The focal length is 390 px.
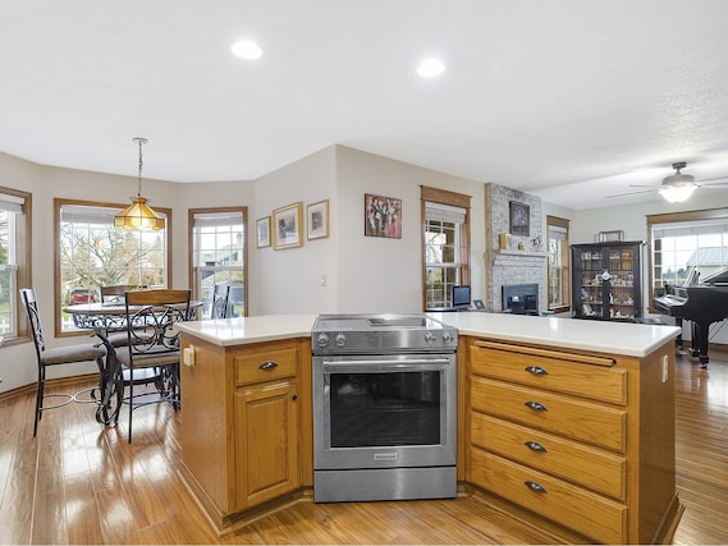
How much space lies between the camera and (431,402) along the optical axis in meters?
2.07

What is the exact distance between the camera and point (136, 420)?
3.22 m

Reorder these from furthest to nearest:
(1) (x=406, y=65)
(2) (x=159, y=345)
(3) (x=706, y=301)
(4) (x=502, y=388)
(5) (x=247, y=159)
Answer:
(3) (x=706, y=301), (5) (x=247, y=159), (2) (x=159, y=345), (1) (x=406, y=65), (4) (x=502, y=388)

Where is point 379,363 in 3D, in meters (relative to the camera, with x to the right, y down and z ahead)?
(0.08, 0.46, 2.01)

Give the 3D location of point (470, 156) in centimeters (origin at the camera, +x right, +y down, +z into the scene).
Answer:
(117, -129, 440)

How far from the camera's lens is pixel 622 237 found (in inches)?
292

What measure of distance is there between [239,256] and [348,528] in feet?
13.6

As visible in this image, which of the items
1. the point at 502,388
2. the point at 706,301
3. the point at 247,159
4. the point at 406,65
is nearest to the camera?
the point at 502,388

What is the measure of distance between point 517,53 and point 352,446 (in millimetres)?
2389

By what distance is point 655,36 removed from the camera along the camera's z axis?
2176 mm

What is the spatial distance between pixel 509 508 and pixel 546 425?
1.71ft

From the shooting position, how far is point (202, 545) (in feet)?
5.61

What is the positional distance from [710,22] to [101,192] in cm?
560

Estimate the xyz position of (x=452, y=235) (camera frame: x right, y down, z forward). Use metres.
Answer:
(1.19, -0.50, 5.39)

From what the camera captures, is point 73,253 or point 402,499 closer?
point 402,499

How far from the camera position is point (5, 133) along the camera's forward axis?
3.35 metres

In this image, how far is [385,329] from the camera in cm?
204

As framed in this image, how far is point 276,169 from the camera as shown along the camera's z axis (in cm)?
475

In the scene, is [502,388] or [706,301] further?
[706,301]

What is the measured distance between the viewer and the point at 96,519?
6.19ft

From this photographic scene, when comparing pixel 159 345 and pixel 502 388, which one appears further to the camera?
pixel 159 345

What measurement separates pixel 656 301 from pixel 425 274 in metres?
3.95

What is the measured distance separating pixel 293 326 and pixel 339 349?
1.03 ft
